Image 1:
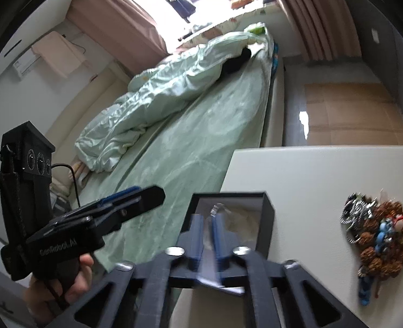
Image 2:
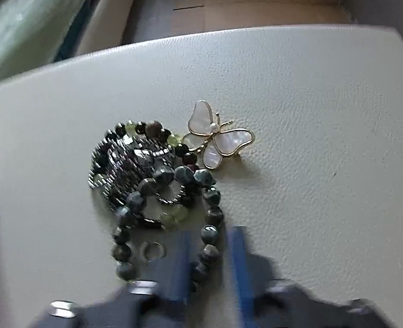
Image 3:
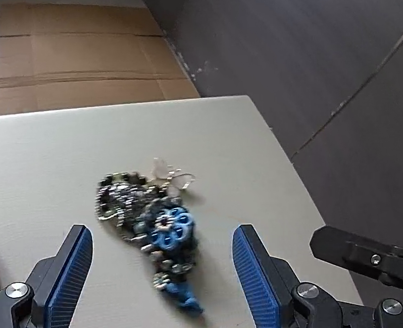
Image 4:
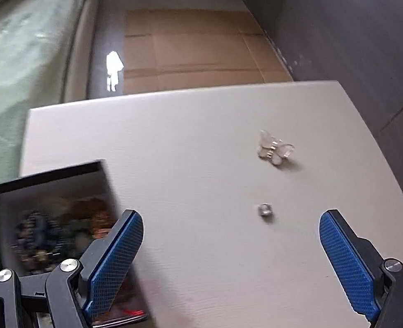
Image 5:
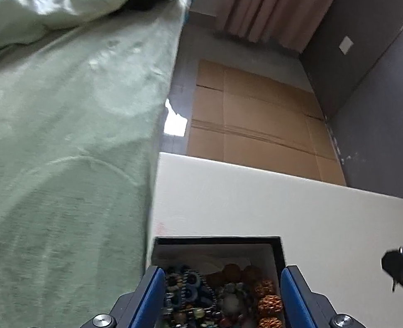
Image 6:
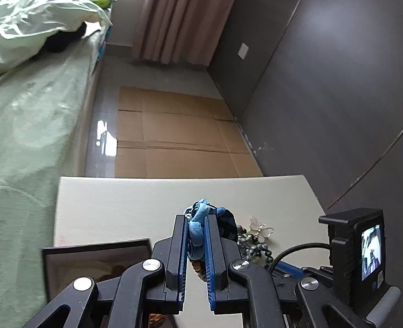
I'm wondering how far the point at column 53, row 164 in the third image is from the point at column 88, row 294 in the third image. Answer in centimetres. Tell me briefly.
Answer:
Around 11.3 centimetres.
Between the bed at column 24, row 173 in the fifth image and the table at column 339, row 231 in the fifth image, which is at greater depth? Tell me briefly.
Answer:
The table, by depth.
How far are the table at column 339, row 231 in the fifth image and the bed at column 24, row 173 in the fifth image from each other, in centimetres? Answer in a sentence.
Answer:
It comes to 38.1 centimetres.
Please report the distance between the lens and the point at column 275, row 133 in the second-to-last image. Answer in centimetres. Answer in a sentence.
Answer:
It's 103.5 centimetres away.
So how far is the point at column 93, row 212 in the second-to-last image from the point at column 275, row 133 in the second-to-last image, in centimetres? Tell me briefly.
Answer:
roughly 92.2 centimetres
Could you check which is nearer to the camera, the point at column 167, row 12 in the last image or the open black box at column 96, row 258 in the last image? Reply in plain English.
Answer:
Looks like the open black box at column 96, row 258 in the last image.
